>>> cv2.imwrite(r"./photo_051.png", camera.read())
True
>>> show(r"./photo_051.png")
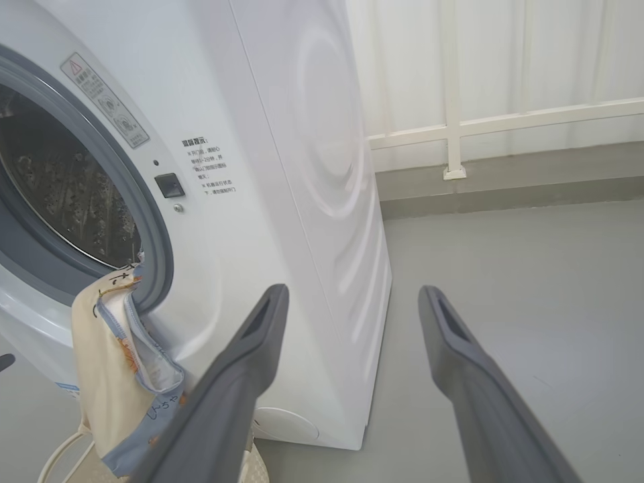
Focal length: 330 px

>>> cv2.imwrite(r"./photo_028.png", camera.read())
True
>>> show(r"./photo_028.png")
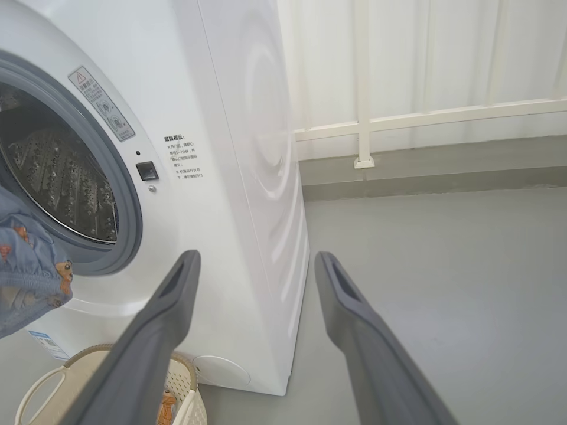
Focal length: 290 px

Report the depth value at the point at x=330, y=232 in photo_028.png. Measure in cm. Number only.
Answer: 99.6
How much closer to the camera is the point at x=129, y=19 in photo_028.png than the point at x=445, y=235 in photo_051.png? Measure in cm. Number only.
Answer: 74.9
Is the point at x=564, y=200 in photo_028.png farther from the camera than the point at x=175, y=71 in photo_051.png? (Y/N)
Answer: Y
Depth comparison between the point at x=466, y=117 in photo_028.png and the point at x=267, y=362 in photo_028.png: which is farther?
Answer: point at x=466, y=117 in photo_028.png
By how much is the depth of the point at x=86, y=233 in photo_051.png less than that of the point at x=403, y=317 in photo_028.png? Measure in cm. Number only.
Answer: 11.3
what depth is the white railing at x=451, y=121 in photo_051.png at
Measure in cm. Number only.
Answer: 104.5
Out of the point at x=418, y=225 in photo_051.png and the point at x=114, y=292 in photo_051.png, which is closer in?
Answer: point at x=114, y=292 in photo_051.png
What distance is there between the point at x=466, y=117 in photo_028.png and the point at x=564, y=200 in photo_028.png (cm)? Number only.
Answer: 39.2
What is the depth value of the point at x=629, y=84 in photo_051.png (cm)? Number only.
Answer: 89.5
